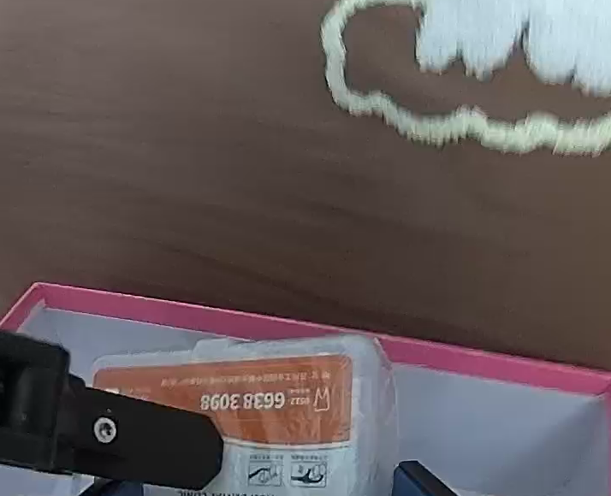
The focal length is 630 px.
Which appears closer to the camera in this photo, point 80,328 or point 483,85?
point 483,85

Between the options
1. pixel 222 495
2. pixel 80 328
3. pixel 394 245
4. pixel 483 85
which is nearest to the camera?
pixel 222 495

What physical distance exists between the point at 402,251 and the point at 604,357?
9.7 centimetres

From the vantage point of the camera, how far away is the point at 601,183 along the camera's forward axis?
21.9 cm

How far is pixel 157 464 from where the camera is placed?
11.7 centimetres

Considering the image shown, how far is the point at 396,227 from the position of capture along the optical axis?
26.6cm

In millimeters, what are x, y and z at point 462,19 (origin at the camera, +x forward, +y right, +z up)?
(236, 63, 92)

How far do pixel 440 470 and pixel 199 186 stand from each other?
18.6 cm

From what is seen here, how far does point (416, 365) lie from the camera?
26.3cm

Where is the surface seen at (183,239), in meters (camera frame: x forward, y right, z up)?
(0.321, -0.062, 0.005)

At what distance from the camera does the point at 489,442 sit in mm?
276

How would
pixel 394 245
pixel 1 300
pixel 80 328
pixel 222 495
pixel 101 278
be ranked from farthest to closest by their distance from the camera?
pixel 1 300, pixel 101 278, pixel 80 328, pixel 394 245, pixel 222 495

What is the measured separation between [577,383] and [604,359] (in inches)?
0.61

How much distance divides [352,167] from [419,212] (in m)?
0.035

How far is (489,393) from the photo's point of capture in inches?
10.17

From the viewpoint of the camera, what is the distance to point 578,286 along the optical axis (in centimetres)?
23.5

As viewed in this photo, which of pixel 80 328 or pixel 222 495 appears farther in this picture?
pixel 80 328

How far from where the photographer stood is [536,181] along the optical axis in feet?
0.759

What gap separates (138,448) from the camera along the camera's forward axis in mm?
111

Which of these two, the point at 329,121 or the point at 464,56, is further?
the point at 329,121

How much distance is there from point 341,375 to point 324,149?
0.500 feet

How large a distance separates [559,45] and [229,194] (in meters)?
0.165

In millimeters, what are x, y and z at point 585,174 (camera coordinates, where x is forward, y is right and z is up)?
(221, 105, 30)
